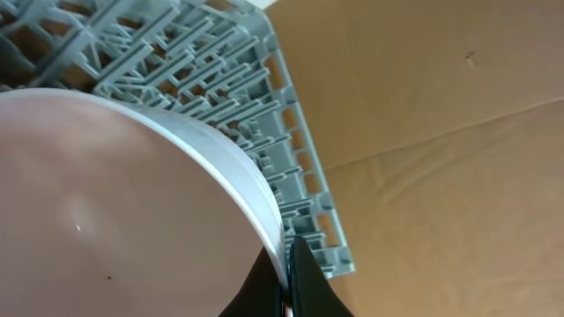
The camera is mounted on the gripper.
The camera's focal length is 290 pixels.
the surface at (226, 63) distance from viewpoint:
18.4 in
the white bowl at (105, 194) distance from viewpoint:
4.5 in
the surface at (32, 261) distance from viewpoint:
4.2 in
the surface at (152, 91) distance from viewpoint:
13.4 in
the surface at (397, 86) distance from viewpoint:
22.1 in
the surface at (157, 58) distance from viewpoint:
13.9 in
